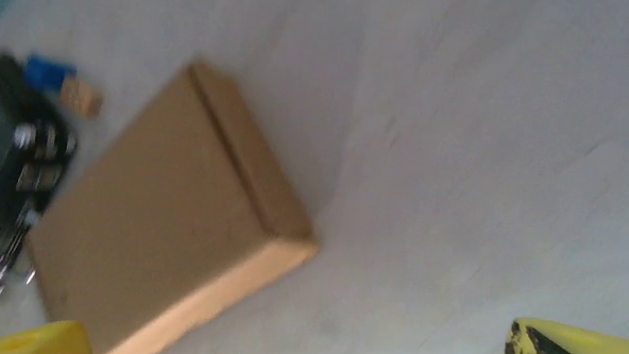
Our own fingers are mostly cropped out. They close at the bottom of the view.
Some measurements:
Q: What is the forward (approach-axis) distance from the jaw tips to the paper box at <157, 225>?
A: The paper box at <157, 225>: 0.212 m.
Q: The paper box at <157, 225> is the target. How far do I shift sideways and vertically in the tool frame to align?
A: To center the paper box at <157, 225> on the tool axis, the gripper moves 0.106 m left and 0.102 m down.
